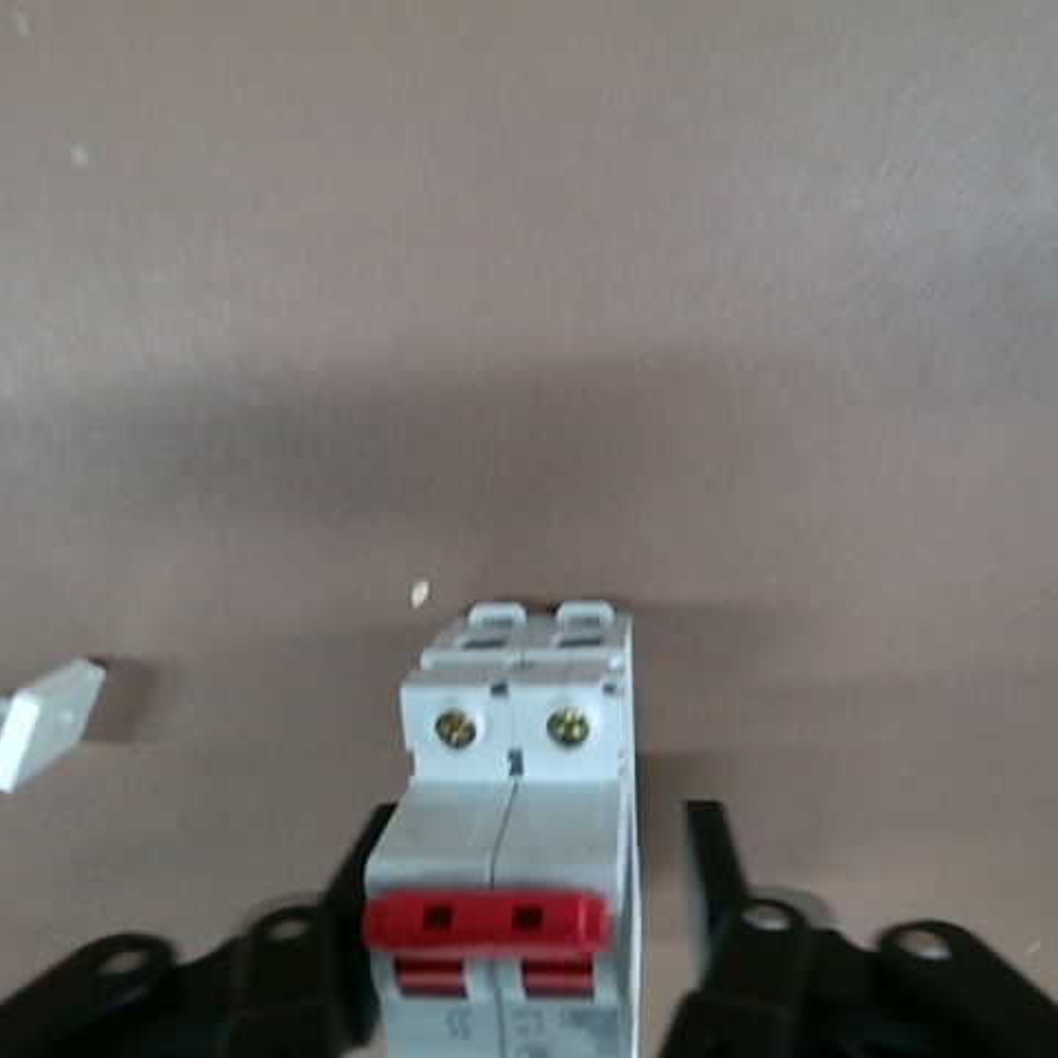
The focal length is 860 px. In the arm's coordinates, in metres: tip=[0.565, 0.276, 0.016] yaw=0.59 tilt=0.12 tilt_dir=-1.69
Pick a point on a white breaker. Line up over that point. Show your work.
White breaker: pixel (503, 865)
Spot straight below the gripper: (548, 843)
Gap right in the image ≈ 0.000 m
Gap up in the image ≈ 0.025 m, after correcting for the viewing angle (in raw pixels, the point is below the landing spot)
Image right, in the arm's axes = (cos(yaw), sin(yaw)) = (cos(0.59), sin(0.59)) = (0.831, 0.556)
Image up, in the arm's axes = (-sin(yaw), cos(yaw)) = (-0.556, 0.831)
Move = gap right × image right + gap up × image up = 0.000 × (0.831, 0.556) + 0.025 × (-0.556, 0.831) = (-0.014, 0.021) m
Goal = tip + move = (0.565, 0.276) + (-0.014, 0.021) = (0.551, 0.297) m
Length of the move = √((-0.014)² + 0.021²) = 0.025 m
Lined up before the move (within 0.02 m)? 0.025 ≥ 0.02, so no
